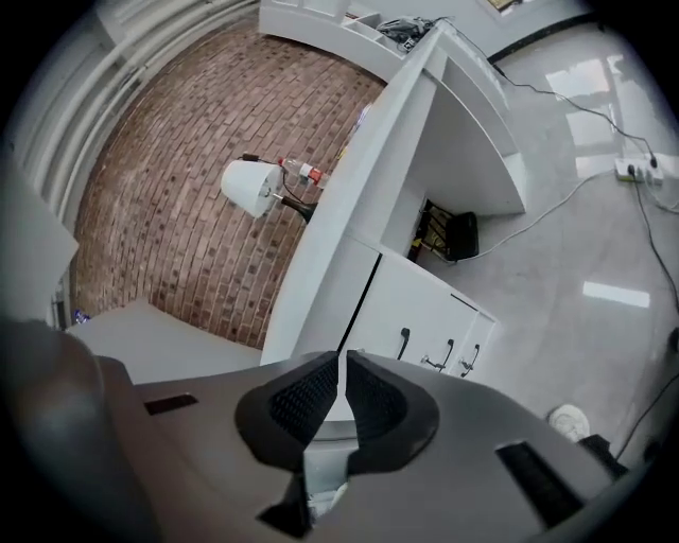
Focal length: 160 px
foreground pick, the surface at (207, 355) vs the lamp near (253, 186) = lamp near (253, 186)
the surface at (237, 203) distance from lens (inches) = 20
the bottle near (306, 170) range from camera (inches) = 23
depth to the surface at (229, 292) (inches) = 29
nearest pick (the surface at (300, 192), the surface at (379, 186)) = surface at (379, 186)
